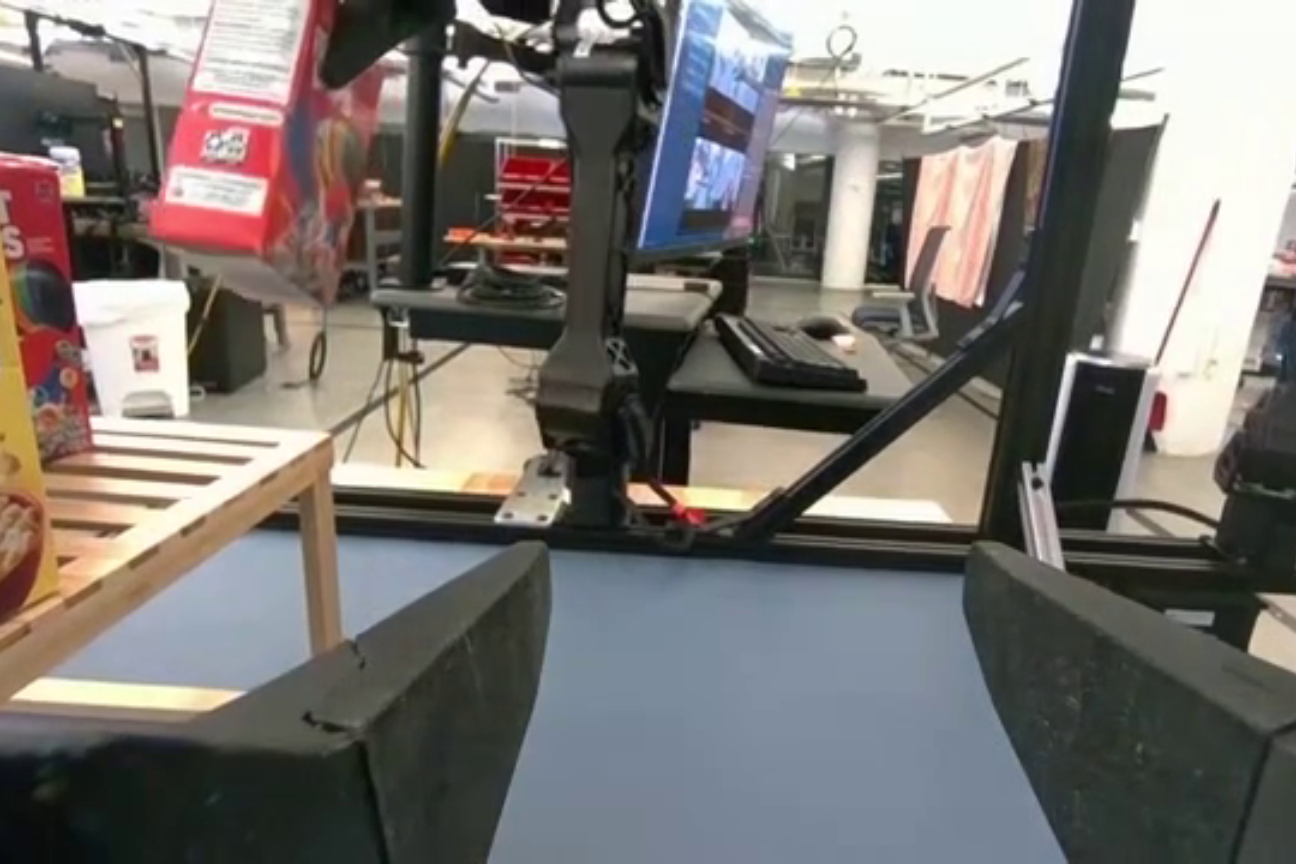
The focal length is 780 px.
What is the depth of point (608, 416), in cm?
64.1
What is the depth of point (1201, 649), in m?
0.073
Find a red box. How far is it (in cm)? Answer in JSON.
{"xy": [25, 178], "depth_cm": 29.6}
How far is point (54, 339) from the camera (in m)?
0.314
